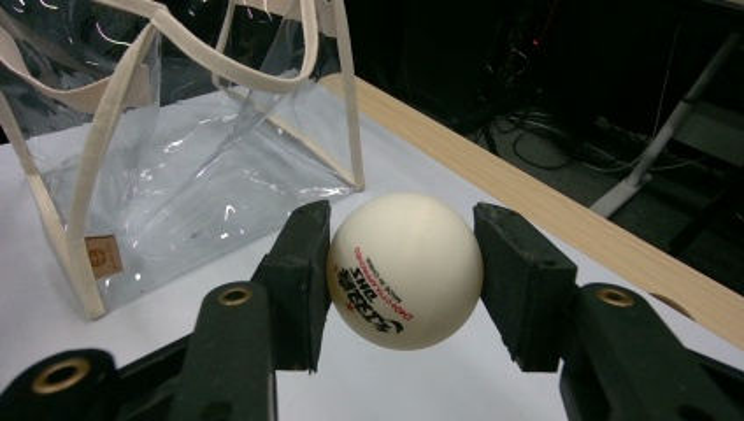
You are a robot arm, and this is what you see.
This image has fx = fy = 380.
Question: What would a ruler say the small tan label is, lengthwise?
Answer: 2.7 cm

Question: Judging by the image, how wide do you think the white table tennis ball is?
Answer: 3.6 cm

Question: between the small tan label and the white table tennis ball which is further from camera
Answer: the small tan label

